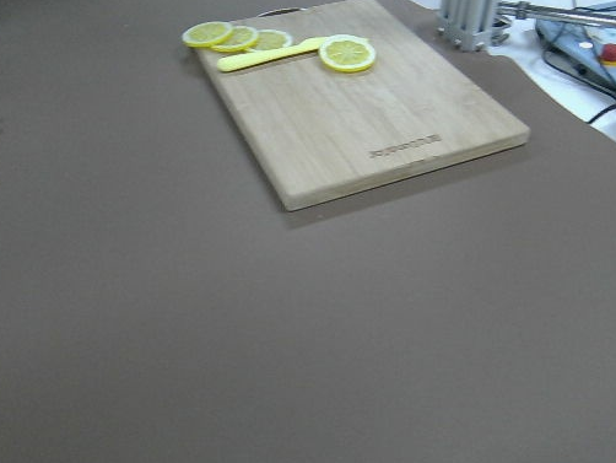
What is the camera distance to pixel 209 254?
1.422 ft

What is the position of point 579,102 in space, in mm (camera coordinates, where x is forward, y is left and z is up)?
(769, -369, 175)

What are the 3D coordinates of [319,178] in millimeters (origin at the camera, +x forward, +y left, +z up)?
(471, -10, 44)

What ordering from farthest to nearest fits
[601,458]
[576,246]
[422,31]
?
[422,31] → [576,246] → [601,458]

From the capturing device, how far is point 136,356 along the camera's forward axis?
36.8 centimetres

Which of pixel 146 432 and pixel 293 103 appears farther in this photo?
pixel 293 103

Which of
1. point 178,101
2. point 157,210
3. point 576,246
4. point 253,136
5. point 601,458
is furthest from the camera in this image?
point 178,101

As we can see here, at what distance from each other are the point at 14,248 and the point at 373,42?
1.405 ft

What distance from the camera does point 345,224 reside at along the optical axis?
1.497ft

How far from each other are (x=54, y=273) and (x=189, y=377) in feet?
0.471

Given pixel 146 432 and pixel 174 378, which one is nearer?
pixel 146 432

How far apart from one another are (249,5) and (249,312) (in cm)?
51.4

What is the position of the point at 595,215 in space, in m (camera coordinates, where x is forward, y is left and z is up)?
(0.459, -0.234, 0.013)

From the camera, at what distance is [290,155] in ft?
1.626

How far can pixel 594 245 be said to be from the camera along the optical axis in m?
0.435

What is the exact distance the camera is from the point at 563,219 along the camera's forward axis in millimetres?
457

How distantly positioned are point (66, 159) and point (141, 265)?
164mm

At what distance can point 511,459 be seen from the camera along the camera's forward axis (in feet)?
1.035

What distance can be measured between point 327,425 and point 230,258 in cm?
15.4

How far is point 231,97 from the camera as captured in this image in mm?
565

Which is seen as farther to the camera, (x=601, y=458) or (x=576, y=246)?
(x=576, y=246)

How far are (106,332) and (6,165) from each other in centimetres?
23.0

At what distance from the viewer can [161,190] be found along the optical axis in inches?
19.27
